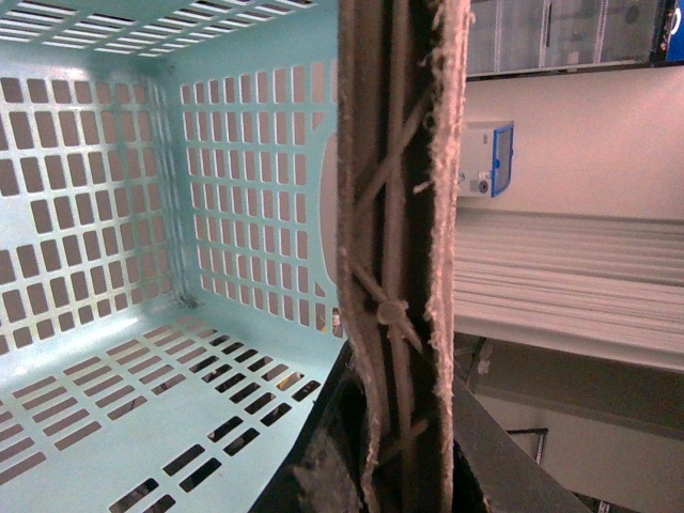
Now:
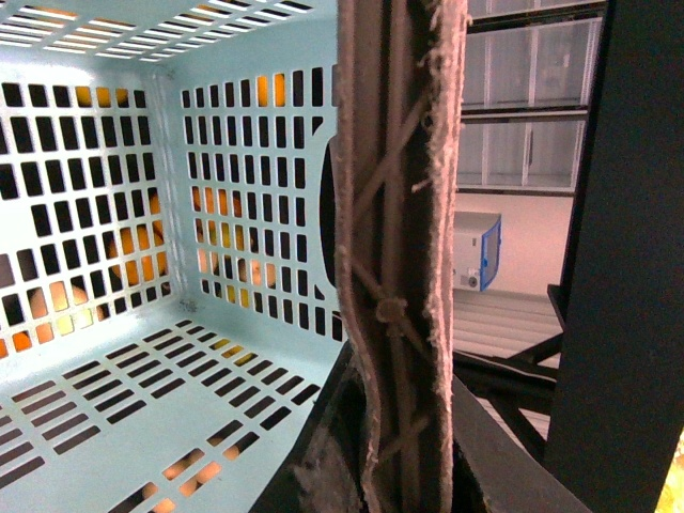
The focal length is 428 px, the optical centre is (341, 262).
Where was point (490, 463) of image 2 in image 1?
on the gripper
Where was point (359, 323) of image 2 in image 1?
moved
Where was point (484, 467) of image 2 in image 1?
on the gripper
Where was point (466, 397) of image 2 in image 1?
on the gripper
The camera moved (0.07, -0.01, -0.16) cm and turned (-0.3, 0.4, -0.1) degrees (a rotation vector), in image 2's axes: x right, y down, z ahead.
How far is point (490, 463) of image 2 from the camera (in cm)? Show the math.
Same point in image 1: it moves with the camera, so can't triangulate
Estimated depth ≈ 6.5 cm
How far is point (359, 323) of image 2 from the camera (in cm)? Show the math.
Same point in image 1: it moved, so can't triangulate
Estimated depth ≈ 6.9 cm
